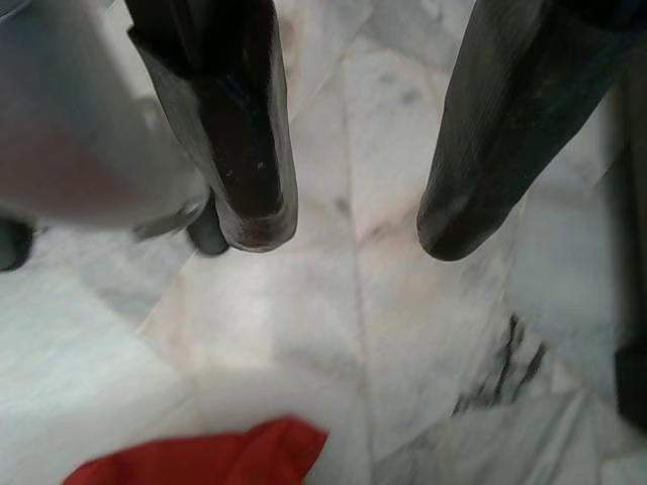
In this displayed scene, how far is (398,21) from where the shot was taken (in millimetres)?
722

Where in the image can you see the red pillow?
[217, 460]

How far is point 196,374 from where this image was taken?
58.6cm

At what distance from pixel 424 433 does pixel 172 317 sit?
1.340 feet

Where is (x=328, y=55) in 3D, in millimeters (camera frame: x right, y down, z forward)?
(2, -315, 695)

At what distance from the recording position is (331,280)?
0.636 m

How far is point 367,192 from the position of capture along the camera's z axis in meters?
0.660

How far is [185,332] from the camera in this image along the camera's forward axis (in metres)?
0.595

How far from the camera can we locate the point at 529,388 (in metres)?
0.643

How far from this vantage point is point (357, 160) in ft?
2.183

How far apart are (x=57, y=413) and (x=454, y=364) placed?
0.571 metres

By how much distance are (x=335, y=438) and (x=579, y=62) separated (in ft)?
1.988

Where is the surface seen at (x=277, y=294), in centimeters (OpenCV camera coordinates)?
(-7.5, 8.1, 62.3)

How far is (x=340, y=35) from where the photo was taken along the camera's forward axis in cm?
70.5

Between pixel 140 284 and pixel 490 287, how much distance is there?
543mm
